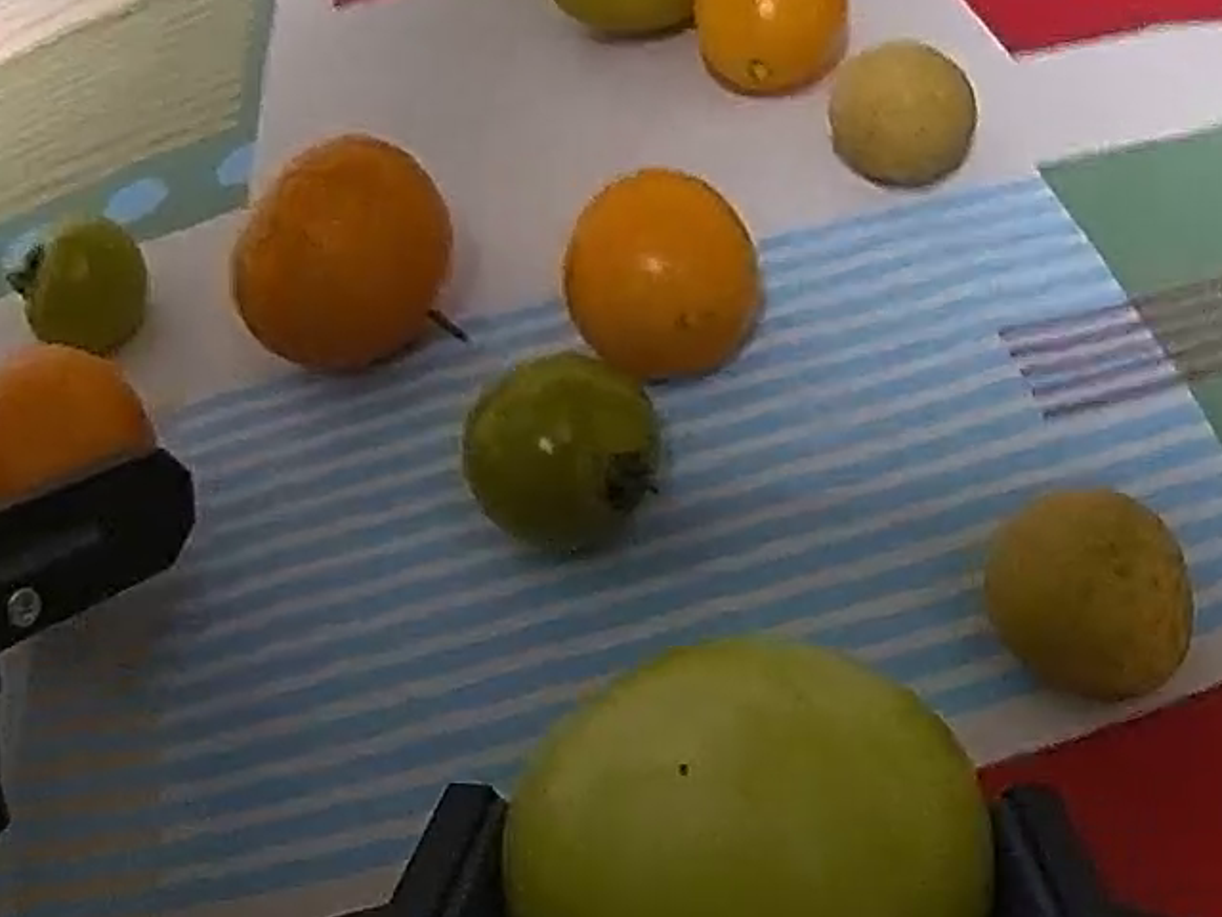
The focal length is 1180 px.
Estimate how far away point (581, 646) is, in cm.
16.6
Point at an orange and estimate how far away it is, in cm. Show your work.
Pixel: (659, 277)
Edge pixels: (646, 171), (673, 377)
Size in the image = √((673 - 646)² + (377 - 171)²) = 208 px
Actual size ≈ 3.4 cm
Distance = focal length · actual size / size in the image = 1180 · 3.4 / 208 = 19.3 cm
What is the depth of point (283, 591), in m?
0.178
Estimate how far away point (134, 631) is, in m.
0.176
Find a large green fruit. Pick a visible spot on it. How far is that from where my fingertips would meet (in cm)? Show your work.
Where the fingertips would meet: pixel (756, 818), depth ≈ 12.9 cm
Large green fruit: pixel (745, 854), depth ≈ 9.3 cm
Ahead = object depth - fingertip depth = 9.3 - 12.9 = -3.6 cm
Right of the fingertips ≈ -0.1 cm
Down from the fingertips ≈ -0.7 cm
Total distance = √(ahead² + right² + down²) = √((-3.6)² + (-0.1)² + (-0.7)²) = 3.7 cm
